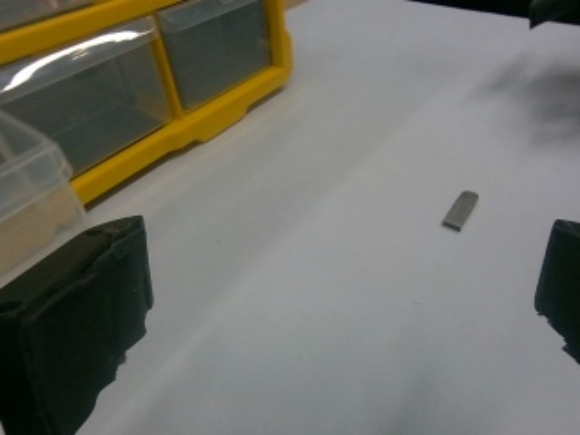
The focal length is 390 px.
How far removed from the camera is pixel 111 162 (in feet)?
0.953

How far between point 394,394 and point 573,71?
0.398m

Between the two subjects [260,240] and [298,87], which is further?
[298,87]

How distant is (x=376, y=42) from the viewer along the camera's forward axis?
476mm

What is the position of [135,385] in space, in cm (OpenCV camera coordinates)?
(-7.6, 8.2, 19.5)

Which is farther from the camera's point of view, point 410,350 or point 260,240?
point 260,240

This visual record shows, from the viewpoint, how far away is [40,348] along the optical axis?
0.059 m

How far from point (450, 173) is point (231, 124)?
19.3cm

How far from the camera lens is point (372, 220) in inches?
10.37

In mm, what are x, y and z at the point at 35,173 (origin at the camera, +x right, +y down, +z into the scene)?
(-102, -18, 161)

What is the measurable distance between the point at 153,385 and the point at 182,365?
0.016 meters

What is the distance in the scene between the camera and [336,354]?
0.198 m

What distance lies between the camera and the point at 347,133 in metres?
0.340

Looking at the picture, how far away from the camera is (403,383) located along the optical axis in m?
0.185

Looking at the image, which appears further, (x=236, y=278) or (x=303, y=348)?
(x=236, y=278)

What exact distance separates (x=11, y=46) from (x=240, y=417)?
0.225 metres

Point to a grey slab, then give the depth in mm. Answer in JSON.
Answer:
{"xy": [461, 211], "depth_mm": 260}

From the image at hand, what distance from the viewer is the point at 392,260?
0.781 feet
